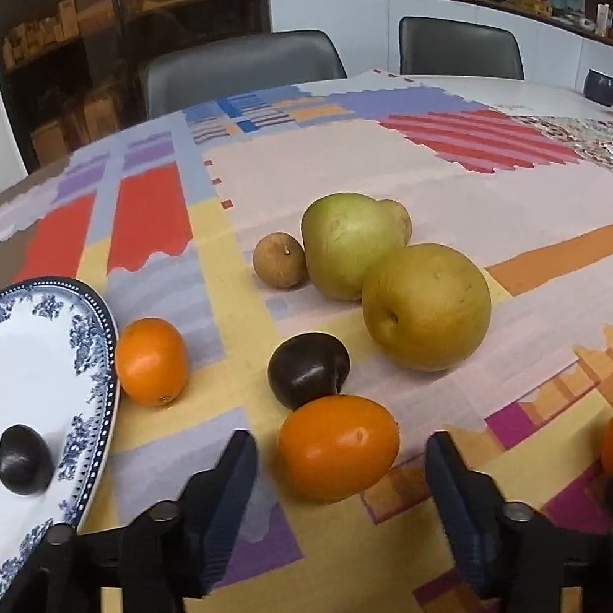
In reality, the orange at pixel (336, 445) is 3.6cm wide.
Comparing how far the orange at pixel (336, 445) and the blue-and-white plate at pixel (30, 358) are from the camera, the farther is the blue-and-white plate.
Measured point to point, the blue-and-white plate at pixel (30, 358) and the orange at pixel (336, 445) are 17.5cm apart.
